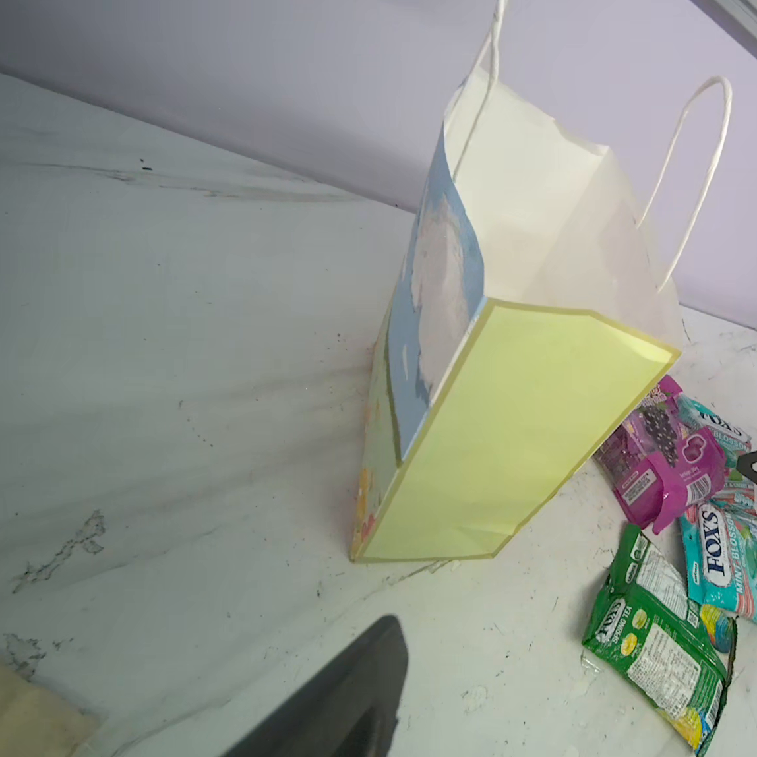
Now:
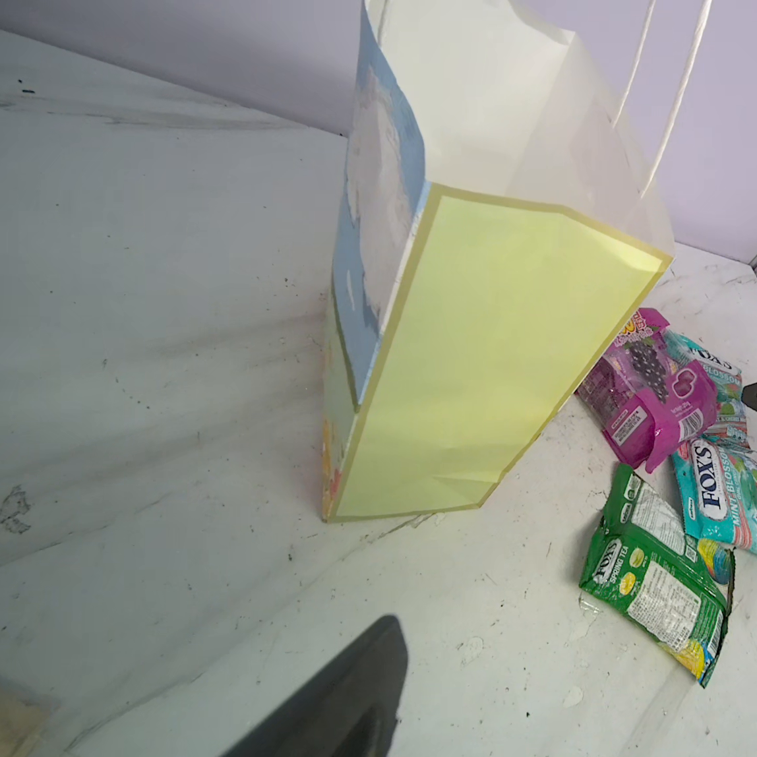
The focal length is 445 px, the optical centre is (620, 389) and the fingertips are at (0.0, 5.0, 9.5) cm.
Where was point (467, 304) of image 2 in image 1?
[504, 385]
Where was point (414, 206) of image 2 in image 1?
[471, 312]
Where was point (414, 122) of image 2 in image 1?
[476, 244]
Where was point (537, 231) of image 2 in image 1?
[567, 329]
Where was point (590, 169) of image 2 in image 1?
[615, 258]
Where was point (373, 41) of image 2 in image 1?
[448, 176]
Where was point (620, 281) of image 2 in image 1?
[635, 370]
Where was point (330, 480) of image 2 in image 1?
[363, 523]
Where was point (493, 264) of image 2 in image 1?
[529, 354]
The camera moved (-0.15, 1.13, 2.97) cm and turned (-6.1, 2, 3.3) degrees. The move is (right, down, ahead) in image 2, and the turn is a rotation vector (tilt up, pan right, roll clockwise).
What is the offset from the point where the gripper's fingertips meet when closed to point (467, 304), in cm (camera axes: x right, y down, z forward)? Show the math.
Same point in image 1: (504, 385)
Lens distortion: small, but non-square pixels can throw off triangulation
Depth ≈ 18.2 cm
Right of the camera ≈ -6.3 cm
Down from the camera ≈ -3.3 cm
Offset = (right, down, depth) − fingertips = (-6.3, -3.3, 18.2) − (0.0, 5.0, 9.5) = (-6.3, -8.3, 8.7) cm
Between the fingers? no
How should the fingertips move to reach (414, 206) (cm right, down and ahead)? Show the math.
Same point in image 1: (471, 312)
Lens distortion: small
With the camera's turn undone = (471, 312) rotated by (6.1, -2, -3.3) degrees = (444, 270)
Shift in y = 270 − 206 = 64 px
Pixels from centre = 270 − 389 = -119 px
Depth = (focal length × move down − pixels from centre × move ahead) / shift = (445 × 1.13 − (-119) × 2.97) / 64 = (502.85 − (-353.43)) / 64 = 856.28 / 64 = 13.4 cm
Right of the camera ≈ -6.2 cm
Down from the camera ≈ -5.2 cm
Offset = (right, down, depth) − fingertips = (-6.2, -5.2, 13.4) − (0.0, 5.0, 9.5) = (-6.2, -10.2, 3.9) cm
Between the fingers? no
